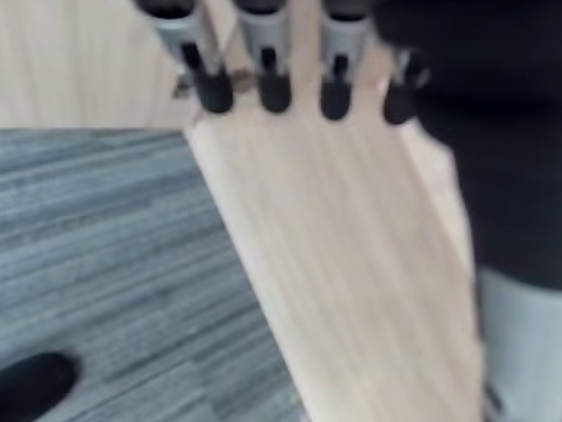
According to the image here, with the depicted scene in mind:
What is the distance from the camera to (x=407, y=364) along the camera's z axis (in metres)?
0.608

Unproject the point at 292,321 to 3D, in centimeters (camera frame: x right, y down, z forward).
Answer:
(1.6, 14.9, 56.9)

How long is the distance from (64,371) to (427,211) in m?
0.557

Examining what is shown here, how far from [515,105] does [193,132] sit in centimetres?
60.4

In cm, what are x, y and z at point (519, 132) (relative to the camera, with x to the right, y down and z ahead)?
(2.6, -0.9, 4.3)

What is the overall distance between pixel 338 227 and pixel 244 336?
20.6 centimetres

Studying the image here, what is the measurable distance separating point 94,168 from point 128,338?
0.225 meters

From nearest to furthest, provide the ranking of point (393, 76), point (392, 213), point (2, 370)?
point (393, 76) < point (2, 370) < point (392, 213)

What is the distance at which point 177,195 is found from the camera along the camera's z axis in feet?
2.032

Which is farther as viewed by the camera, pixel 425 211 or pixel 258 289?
pixel 425 211

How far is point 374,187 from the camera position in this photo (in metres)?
0.666

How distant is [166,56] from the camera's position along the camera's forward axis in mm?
428

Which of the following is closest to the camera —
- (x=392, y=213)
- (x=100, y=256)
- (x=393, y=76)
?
(x=393, y=76)

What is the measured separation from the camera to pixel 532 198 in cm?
4.3

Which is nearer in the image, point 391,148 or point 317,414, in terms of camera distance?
point 317,414

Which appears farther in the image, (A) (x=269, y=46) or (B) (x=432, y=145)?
(B) (x=432, y=145)

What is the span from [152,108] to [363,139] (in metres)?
0.327

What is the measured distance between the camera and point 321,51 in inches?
4.75

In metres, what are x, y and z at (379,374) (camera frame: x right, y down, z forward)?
(0.142, 0.234, 0.591)

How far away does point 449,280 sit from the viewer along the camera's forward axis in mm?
675

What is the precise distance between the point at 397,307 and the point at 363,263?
0.088 m

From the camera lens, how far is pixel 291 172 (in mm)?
618

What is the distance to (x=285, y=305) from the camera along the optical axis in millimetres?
570
